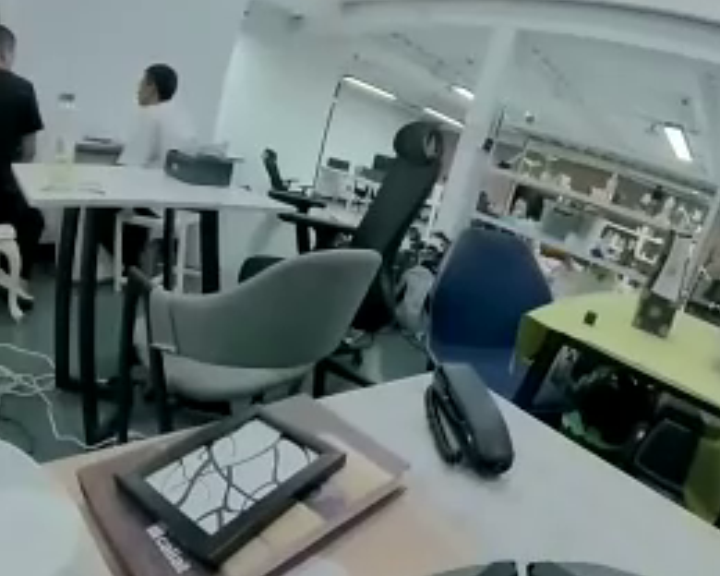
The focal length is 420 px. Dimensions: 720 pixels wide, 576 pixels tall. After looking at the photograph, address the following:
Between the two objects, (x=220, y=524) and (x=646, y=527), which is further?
(x=646, y=527)

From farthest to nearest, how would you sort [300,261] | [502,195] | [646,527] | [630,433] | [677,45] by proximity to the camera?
1. [502,195]
2. [677,45]
3. [630,433]
4. [300,261]
5. [646,527]

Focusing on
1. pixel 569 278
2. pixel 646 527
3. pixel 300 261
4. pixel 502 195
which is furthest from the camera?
pixel 502 195

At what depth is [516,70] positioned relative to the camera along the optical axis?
3.571m

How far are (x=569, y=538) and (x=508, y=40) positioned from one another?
3.819m

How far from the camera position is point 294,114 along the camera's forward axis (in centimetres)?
530.3

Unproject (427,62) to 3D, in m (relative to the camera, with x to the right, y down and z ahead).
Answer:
(0.671, -2.787, 4.986)

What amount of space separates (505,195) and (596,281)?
1.162 metres

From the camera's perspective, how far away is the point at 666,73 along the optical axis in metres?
2.690

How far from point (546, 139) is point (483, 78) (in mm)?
759

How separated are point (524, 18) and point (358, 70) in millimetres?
2781

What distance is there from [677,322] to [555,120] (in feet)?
13.021

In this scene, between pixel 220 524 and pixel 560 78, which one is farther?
pixel 560 78

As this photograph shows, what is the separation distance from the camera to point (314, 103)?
17.596ft

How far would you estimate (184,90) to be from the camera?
267.8 centimetres

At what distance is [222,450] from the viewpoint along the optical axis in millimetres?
344

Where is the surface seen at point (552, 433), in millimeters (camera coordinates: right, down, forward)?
(249, 195, 493)

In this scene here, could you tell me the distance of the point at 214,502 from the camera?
286 millimetres

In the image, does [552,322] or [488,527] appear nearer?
[488,527]

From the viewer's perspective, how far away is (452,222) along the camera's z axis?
141.86 inches

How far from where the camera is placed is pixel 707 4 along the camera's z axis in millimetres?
1929

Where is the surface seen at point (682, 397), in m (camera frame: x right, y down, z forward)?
(0.556, 0.184, 0.564)

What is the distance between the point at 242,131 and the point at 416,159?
402.3cm
